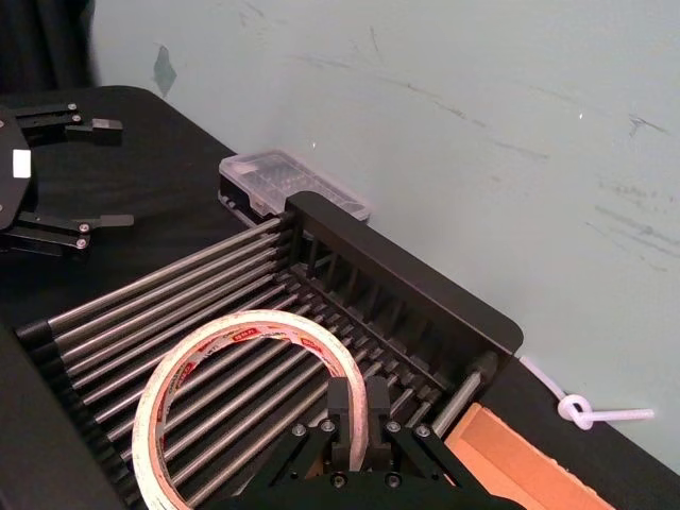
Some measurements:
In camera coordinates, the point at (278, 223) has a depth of 35cm.
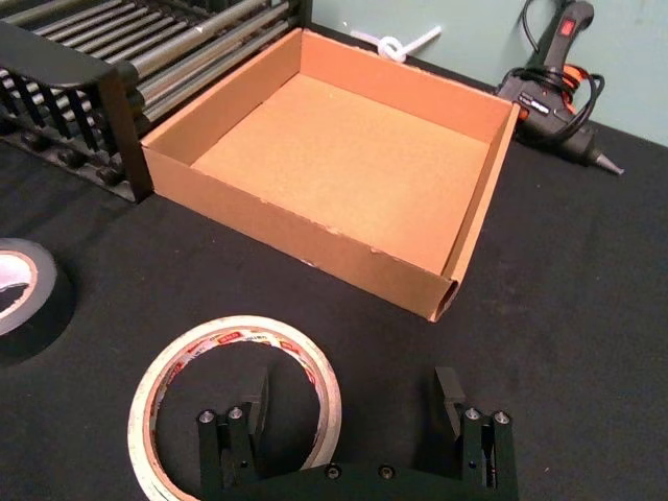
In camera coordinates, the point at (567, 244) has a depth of 28cm.
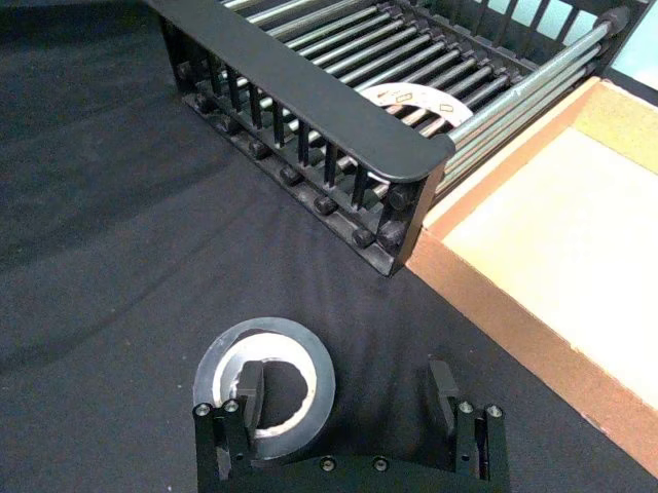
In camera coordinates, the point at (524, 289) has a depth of 23cm.
